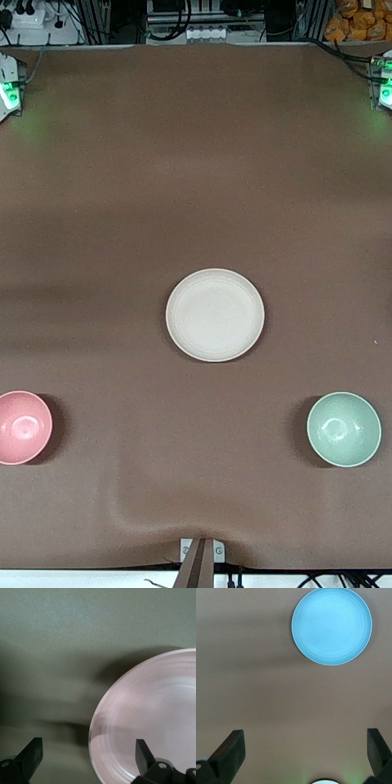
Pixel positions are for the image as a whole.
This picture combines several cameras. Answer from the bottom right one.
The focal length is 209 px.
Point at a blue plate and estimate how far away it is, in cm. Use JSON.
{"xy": [331, 625], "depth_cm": 53.0}
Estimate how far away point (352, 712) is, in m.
0.607
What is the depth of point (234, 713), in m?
0.613
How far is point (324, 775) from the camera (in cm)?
67.8
